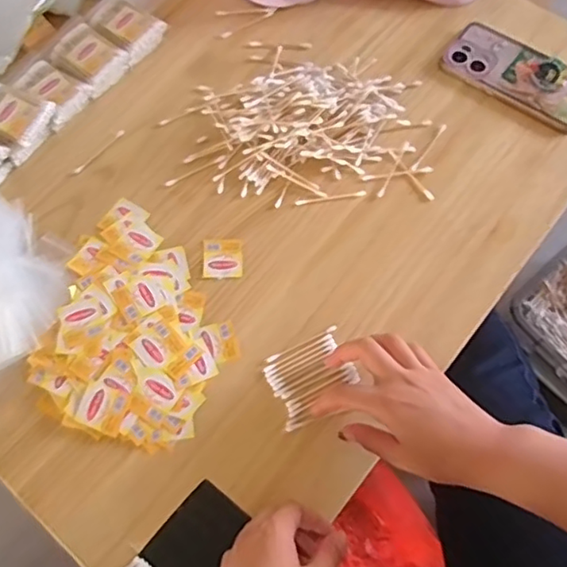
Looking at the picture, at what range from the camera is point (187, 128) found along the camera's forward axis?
634mm

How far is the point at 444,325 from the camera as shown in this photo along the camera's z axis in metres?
0.56

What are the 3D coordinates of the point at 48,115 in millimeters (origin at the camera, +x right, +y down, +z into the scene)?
(-244, -174, 595)

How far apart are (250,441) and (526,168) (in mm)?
394

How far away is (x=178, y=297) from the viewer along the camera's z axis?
562 millimetres

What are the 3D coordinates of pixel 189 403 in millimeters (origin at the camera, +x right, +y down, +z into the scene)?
(-86, 109, 525)

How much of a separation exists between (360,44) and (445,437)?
18.37 inches

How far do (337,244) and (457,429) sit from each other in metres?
0.22

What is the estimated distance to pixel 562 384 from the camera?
2.893 feet

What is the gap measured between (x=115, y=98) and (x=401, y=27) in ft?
1.10

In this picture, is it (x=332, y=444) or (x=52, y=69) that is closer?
(x=332, y=444)

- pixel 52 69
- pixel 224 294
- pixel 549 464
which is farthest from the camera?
pixel 52 69

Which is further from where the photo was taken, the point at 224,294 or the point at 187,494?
the point at 224,294

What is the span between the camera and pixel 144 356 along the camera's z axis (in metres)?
0.53

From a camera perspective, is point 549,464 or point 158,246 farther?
point 158,246

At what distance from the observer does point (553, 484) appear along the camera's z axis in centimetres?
39.5

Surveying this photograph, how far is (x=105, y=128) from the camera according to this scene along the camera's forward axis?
63.9 cm

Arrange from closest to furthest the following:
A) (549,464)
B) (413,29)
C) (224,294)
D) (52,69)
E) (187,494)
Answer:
(549,464), (187,494), (224,294), (52,69), (413,29)

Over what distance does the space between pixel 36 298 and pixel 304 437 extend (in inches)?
11.01

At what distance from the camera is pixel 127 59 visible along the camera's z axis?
647 millimetres

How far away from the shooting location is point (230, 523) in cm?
48.8

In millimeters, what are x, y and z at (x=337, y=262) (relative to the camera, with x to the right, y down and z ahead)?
(51, -20, 578)

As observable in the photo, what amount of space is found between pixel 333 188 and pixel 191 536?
0.36 m
